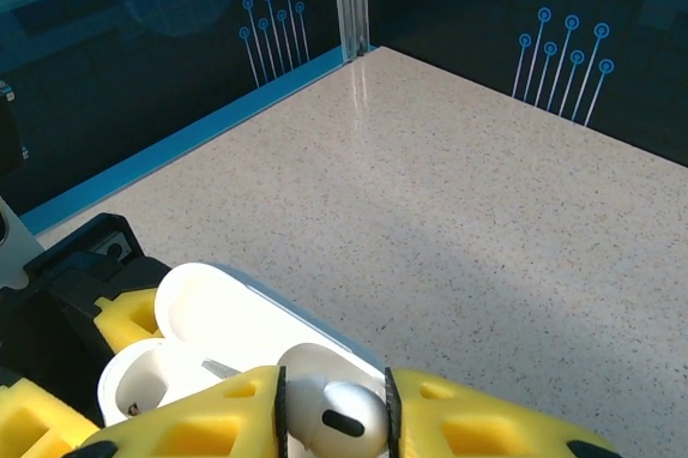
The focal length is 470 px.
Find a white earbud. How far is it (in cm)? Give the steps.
Position in the image: (332, 417)
Opposite edges: (295, 438), (387, 438)
Size in pixels = 387 - 295 = 92 px
Real size ≈ 1.7 cm
Depth = focal length * real size / size in pixels = 470 * 1.7 / 92 = 8.7 cm
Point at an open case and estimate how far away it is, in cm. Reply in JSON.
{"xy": [228, 327], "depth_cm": 10.2}
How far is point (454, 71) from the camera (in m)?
0.748
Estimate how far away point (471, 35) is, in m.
0.688
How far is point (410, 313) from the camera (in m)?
0.456
